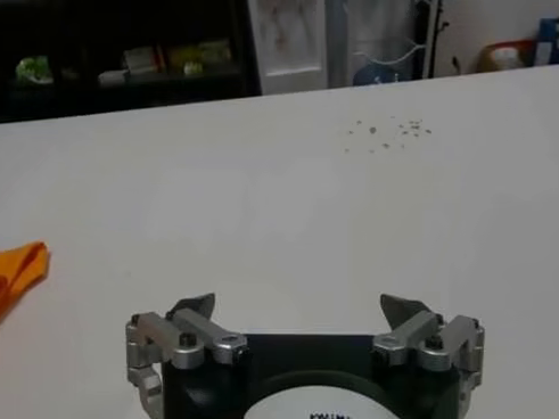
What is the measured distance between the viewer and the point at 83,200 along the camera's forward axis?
45.1 cm

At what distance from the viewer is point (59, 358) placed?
28.7 cm

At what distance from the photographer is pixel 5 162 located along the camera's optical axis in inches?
21.99

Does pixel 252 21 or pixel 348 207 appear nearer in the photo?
pixel 348 207

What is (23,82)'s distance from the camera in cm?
172.9

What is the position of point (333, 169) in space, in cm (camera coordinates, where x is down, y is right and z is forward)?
(-4.7, 6.3, 43.7)

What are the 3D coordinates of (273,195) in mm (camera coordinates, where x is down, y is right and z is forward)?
(-16, -6, 413)

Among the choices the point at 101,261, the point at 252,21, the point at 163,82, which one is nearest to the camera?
the point at 101,261

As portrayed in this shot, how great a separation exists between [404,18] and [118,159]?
1.77m

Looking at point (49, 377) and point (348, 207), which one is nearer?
point (49, 377)

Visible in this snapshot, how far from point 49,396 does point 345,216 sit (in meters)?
0.28

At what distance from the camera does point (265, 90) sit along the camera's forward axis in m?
1.66

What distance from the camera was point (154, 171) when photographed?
48.2 cm

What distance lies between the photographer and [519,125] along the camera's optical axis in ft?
1.50

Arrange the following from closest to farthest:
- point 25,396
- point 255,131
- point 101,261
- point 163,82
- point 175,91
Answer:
point 25,396 → point 101,261 → point 255,131 → point 163,82 → point 175,91

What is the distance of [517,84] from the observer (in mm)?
545

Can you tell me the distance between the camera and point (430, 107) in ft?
1.72

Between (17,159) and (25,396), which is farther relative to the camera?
(17,159)

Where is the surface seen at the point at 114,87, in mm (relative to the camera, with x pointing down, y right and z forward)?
(-579, -782, 1761)

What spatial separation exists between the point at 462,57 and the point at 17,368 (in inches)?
87.53

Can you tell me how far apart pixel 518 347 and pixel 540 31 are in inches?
83.78

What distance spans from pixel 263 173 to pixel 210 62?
1545 millimetres

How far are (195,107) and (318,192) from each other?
0.32 m
